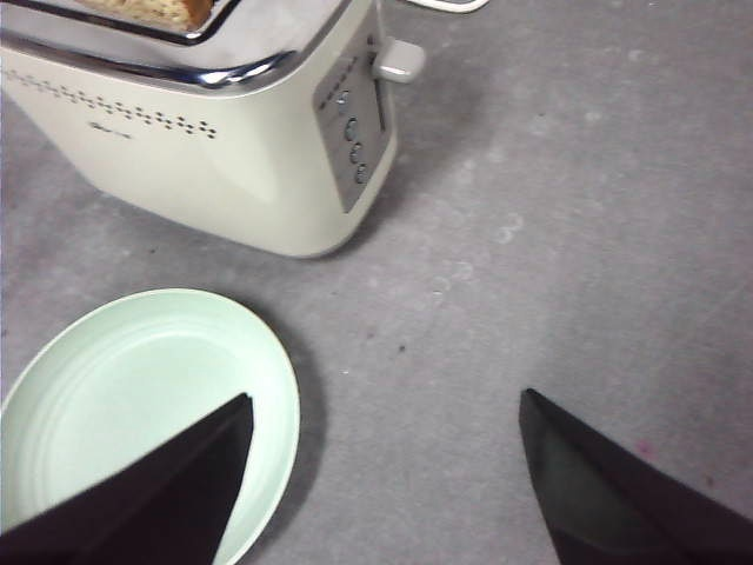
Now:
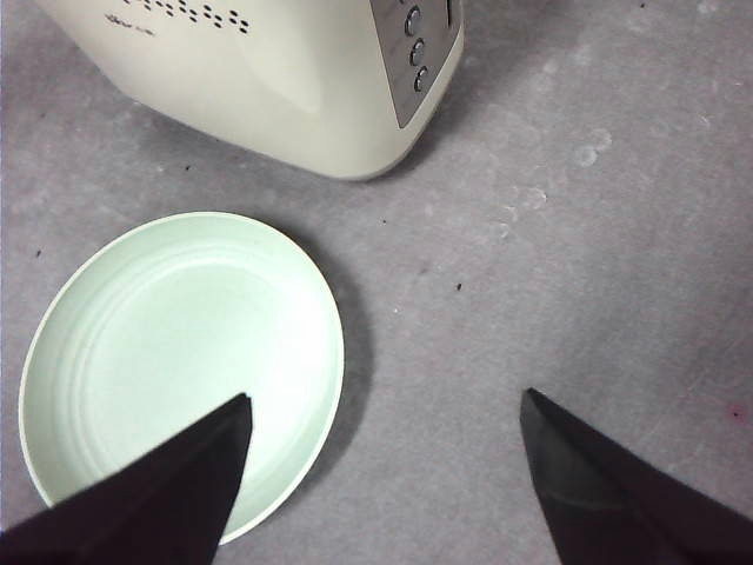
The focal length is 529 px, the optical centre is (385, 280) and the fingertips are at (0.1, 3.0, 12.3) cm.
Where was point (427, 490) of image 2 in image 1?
[379, 538]
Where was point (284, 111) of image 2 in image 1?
[244, 200]
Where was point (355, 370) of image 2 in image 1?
[310, 429]
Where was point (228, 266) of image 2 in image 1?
[190, 338]
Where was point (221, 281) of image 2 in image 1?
[182, 352]
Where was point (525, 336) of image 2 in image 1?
[461, 390]
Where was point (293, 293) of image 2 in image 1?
[251, 360]
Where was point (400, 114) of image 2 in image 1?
[344, 202]
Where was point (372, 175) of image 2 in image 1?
[322, 253]
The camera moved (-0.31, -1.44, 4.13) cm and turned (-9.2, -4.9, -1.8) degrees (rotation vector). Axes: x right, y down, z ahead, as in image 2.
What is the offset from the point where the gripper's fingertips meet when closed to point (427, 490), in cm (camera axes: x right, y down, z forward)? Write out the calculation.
Match in image 1: (379, 538)
Lens distortion: small
With the camera's turn undone = (379, 538) rotated by (9.2, 4.9, 1.8) degrees = (417, 440)
Disparity in y = 440 - 490 = -50 px
Pixels from centre = 440 - 280 = 160 px
Depth = (focal length · move down - pixels from centre · move ahead) / disparity = (529 · (-1.44) - 160 · 4.13) / (-50) = (-761.76 - 660.8) / (-50) = -1422.56 / (-50) = 28.5 cm
Right of the camera = (x - centre x) · depth / focal length = (427 - 385) · 28.5 / 529 = 2.3 cm
Down from the camera = (y - centre y) · depth / focal length = (490 - 280) · 28.5 / 529 = 11.3 cm
From the fingertips = (right, down, depth) - fingertips = (2.3, 11.3, 28.5) - (0.1, 3.0, 12.3) = (2.2, 8.3, 16.2) cm
Between the fingers? no
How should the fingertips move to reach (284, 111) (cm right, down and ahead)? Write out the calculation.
Match in image 1: (244, 200)
Lens distortion: small
With the camera's turn undone = (244, 200) rotated by (9.2, 4.9, 1.8) degrees = (291, 109)
Disparity in x = 291 - 284 = 7 px, too small to triangulate
Depth ≈ 28.2 cm
Right of the camera = (x - centre x) · depth / focal length = (284 - 385) · 28.2 / 529 = -5.4 cm
Down from the camera = (y - centre y) · depth / focal length = (111 - 280) · 28.2 / 529 = -9.0 cm
From the fingertips = (right, down, depth) - fingertips = (-5.4, -9.0, 28.2) - (0.1, 3.0, 12.3) = (-5.5, -12.0, 15.9) cm
Between the fingers? no
